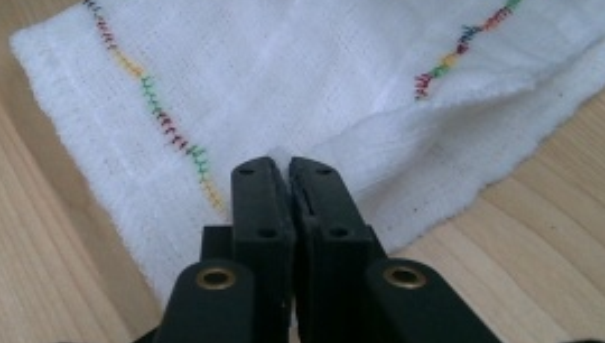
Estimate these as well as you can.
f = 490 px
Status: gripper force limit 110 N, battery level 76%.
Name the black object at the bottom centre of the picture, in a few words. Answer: The gripper's jaws.
Who's farther from the camera here, the spot at [597, 21] or the spot at [444, 171]? Answer: The spot at [597, 21].
is the spot at [178, 81] further away than 3 inches from cam
Reply YES or NO. Answer: YES.
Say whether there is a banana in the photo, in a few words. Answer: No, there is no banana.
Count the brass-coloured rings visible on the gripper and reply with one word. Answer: Two
Who's farther from the camera here, the spot at [314, 317] or the cloth at [328, 41]? Answer: The cloth at [328, 41].
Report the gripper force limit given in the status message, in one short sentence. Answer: The gripper force limit is 110 N.
